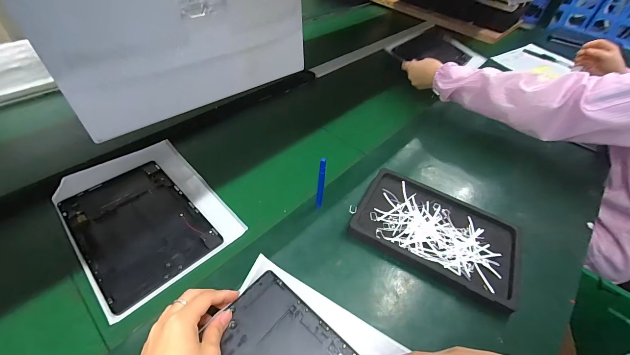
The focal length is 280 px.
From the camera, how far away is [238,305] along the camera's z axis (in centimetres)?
35.9

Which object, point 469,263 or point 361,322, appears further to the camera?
point 469,263

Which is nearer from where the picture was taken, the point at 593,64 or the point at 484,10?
the point at 593,64

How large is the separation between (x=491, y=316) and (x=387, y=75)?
833 mm

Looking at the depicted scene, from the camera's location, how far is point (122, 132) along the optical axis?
45.4cm

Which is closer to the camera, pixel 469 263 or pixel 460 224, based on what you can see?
pixel 469 263

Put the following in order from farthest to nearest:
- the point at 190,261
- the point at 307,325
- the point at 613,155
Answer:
the point at 613,155
the point at 190,261
the point at 307,325

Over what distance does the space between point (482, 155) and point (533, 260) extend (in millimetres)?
387

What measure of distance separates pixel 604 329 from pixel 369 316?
0.61 m

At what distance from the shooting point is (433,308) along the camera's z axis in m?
0.38

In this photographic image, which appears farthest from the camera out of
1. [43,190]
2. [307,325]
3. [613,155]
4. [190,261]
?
[613,155]

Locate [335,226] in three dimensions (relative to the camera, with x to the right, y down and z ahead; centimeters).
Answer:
(3.3, 7.8, 45.3)

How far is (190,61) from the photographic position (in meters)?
0.45

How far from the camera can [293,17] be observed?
0.56 m

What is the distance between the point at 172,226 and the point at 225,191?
0.10 meters

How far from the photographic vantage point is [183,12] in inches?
16.19

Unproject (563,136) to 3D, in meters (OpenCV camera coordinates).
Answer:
(0.489, -0.081, 0.557)

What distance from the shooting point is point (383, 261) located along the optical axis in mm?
413

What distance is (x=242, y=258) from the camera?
40.3 centimetres

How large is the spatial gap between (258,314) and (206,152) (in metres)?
0.41

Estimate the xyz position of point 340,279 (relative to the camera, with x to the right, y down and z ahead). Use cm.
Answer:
(3.7, 14.5, 40.4)

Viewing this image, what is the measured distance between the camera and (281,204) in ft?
1.58

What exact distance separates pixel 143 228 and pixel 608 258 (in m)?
0.95
